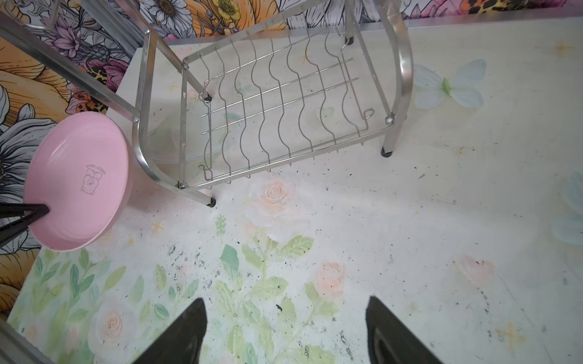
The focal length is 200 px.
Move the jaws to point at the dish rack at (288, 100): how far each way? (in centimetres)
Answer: right 1.0 cm, up 5.9 cm
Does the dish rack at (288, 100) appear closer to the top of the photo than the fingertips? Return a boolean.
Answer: true
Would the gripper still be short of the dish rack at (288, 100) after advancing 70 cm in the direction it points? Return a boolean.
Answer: false
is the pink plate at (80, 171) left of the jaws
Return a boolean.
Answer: true
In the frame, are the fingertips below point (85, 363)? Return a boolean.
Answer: false
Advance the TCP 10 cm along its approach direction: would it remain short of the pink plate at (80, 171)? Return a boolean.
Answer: true
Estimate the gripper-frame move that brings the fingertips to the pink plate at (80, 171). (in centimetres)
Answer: left 33.1 cm, down 3.2 cm, forward 25.3 cm
